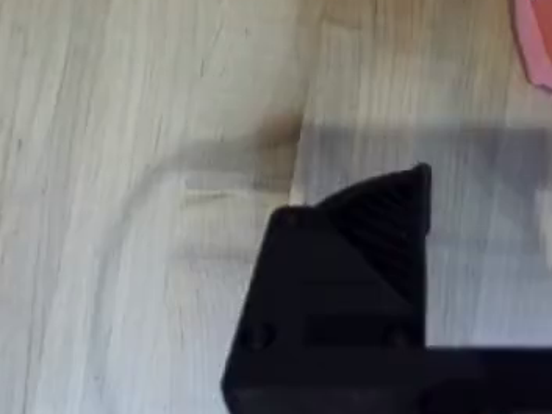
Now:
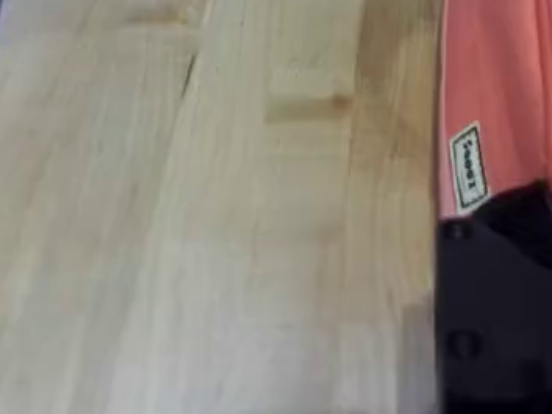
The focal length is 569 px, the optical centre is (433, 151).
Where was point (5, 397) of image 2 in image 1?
[5, 42]
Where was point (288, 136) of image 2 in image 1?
out of view
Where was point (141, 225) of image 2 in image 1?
out of view
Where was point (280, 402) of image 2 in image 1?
[262, 86]
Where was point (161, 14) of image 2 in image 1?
out of view
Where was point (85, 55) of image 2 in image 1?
out of view
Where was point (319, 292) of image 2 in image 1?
out of view
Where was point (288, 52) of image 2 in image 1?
out of view
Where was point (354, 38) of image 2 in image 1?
out of view
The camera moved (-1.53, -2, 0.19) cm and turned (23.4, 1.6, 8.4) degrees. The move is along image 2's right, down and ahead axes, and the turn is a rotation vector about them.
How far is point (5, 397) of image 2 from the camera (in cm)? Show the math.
In image 1: (5, 42)
Lens distortion: small
Without the rotation = (5, 42) rotated by (-23.4, -1.6, -8.4) degrees = (-28, 346)
Parallax in y = 346 − 397 = -51 px
Pixels from centre = 346 − 151 = 195 px
Depth = (focal length × move down − pixels from centre × move ahead) ÷ parallax = (569 × (-2) − 195 × 0.19) ÷ (-51) = (-1138 − 37.05) ÷ (-51) = -1175.05 ÷ (-51) = 23.0 cm
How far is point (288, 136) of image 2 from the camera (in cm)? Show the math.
In image 1: out of view, so can't triangulate
Estimated depth ≈ 30.1 cm
